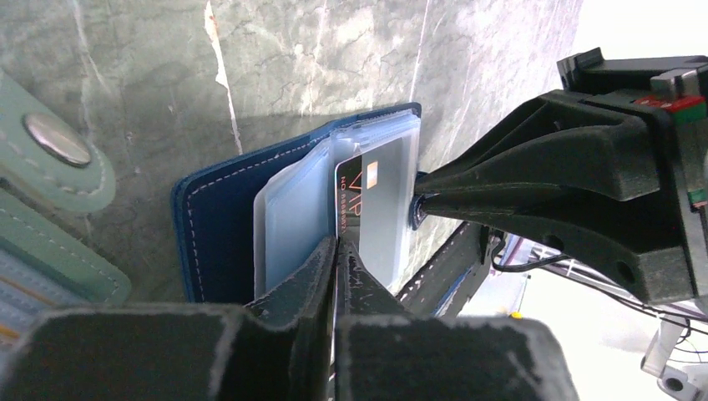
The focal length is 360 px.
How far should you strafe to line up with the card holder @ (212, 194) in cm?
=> left by 3.8
